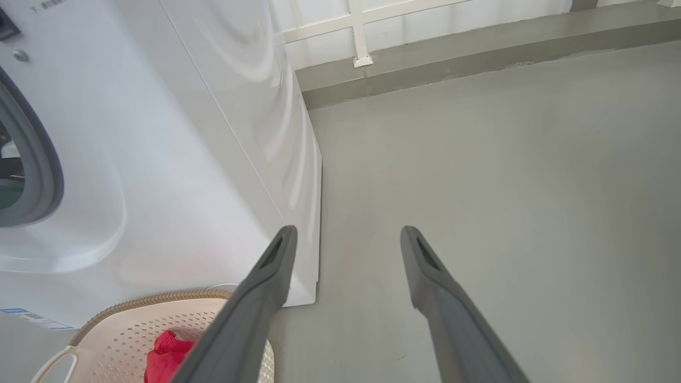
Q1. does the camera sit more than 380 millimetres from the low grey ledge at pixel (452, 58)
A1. yep

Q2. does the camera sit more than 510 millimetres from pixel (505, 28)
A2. yep

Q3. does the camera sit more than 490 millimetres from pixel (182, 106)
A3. nope

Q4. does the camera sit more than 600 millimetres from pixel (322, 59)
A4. yep

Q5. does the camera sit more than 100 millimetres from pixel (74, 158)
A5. yep

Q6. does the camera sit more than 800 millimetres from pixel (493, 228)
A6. nope

